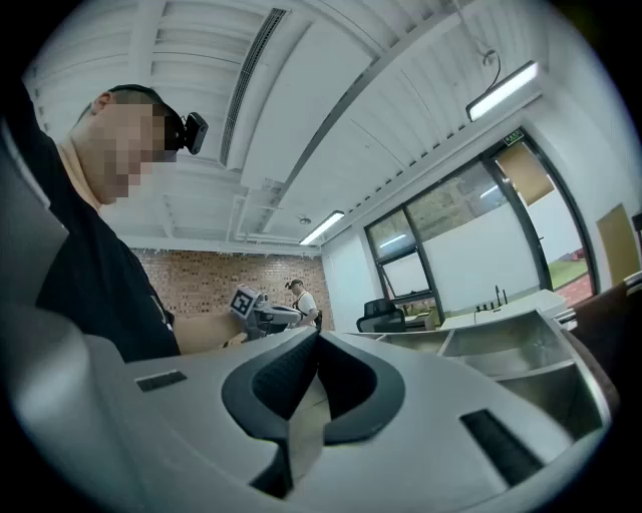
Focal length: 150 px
1. Nearer to camera: the spot at pixel <315, 151>, or the spot at pixel <311, 183>?
spot at pixel <315, 151>
2. Estimate the distance between the camera and the spot at pixel <395, 221>. Answer in metres. Number only.
2.60
3. In this picture, how far from the camera is the spot at pixel <248, 233>? Answer in metres. Number only.
2.64
4. At what distance from the camera does the spot at pixel <404, 247> appear? Answer in metres. Number only.
2.42
5. Which is nearest the camera out of the spot at pixel <371, 183> and the spot at pixel <211, 240>?
spot at pixel <371, 183>
